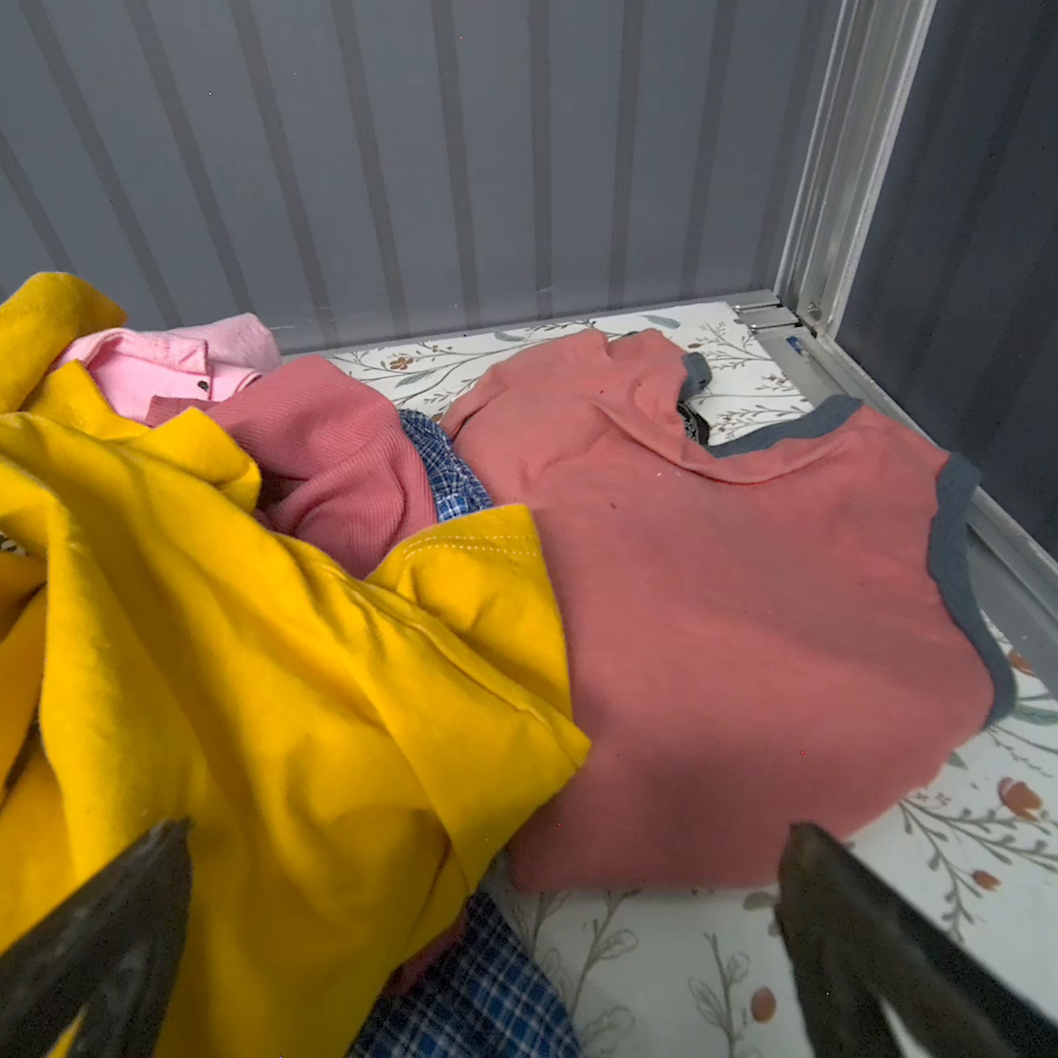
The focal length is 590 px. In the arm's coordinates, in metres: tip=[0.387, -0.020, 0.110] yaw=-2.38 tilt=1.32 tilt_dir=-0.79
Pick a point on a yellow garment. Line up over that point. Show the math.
Yellow garment: at (290, 703)
Where the gripper would land: (509, 1009)
Offset right in the picture ≈ -0.047 m
Offset up in the picture ≈ 0.041 m
Picture right, in the arm's axes = (cos(yaw), sin(yaw)) = (cos(-2.38), sin(-2.38)) = (-0.724, -0.690)
Picture up, in the arm's axes = (-sin(yaw), cos(yaw)) = (0.690, -0.724)
Move = offset right * picture right + offset up * picture up = -0.047 * (-0.724, -0.690) + 0.041 * (0.690, -0.724) = (0.062, 0.003) m
New position = tip + move = (0.387, -0.020) + (0.062, 0.003) = (0.449, -0.017) m
Distance to move = sqrt(0.062^2 + 0.003^2) = 0.062 m
Already lined up (within 0.02 m)? 0.062 >= 0.02, so no
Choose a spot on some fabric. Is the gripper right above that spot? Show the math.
Fabric: at (349, 497)
Where the gripper would land: (509, 1009)
Offset right in the picture ≈ -0.053 m
Offset up in the picture ≈ 0.135 m
Picture right, in the arm's axes = (cos(yaw), sin(yaw)) = (cos(-2.38), sin(-2.38)) = (-0.724, -0.690)
Picture up, in the arm's axes = (-sin(yaw), cos(yaw)) = (0.690, -0.724)
Move = offset right * picture right + offset up * picture up = -0.053 * (-0.724, -0.690) + 0.135 * (0.690, -0.724) = (0.132, -0.061) m
New position = tip + move = (0.387, -0.020) + (0.132, -0.061) = (0.519, -0.081) m
Distance to move = sqrt(0.132^2 + (-0.061)^2) = 0.145 m
Lined up (within 0.02 m)? 0.145 >= 0.02, so no
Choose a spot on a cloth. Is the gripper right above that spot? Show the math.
Cloth: at (784, 681)
Where the gripper would land: (509, 1009)
Offset right in the picture ≈ 0.092 m
Offset up in the picture ≈ 0.071 m
Picture right, in the arm's axes = (cos(yaw), sin(yaw)) = (cos(-2.38), sin(-2.38)) = (-0.724, -0.690)
Picture up, in the arm's axes = (-sin(yaw), cos(yaw)) = (0.690, -0.724)
Move = offset right * picture right + offset up * picture up = 0.092 * (-0.724, -0.690) + 0.071 * (0.690, -0.724) = (-0.018, -0.115) m
New position = tip + move = (0.387, -0.020) + (-0.018, -0.115) = (0.369, -0.135) m
Distance to move = sqrt((-0.018)^2 + (-0.115)^2) = 0.116 m
Lined up (within 0.02 m)? 0.116 >= 0.02, so no
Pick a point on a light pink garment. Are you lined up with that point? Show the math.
Light pink garment: at (208, 361)
Where the gripper would land: (509, 1009)
Offset right in the picture ≈ -0.127 m
Offset up in the picture ≈ 0.211 m
Picture right, in the arm's axes = (cos(yaw), sin(yaw)) = (cos(-2.38), sin(-2.38)) = (-0.724, -0.690)
Picture up, in the arm's axes = (-sin(yaw), cos(yaw)) = (0.690, -0.724)
Move = offset right * picture right + offset up * picture up = -0.127 * (-0.724, -0.690) + 0.211 * (0.690, -0.724) = (0.238, -0.065) m
New position = tip + move = (0.387, -0.020) + (0.238, -0.065) = (0.625, -0.085) m
Distance to move = sqrt(0.238^2 + (-0.065)^2) = 0.247 m
Lined up (within 0.02 m)? 0.247 >= 0.02, so no
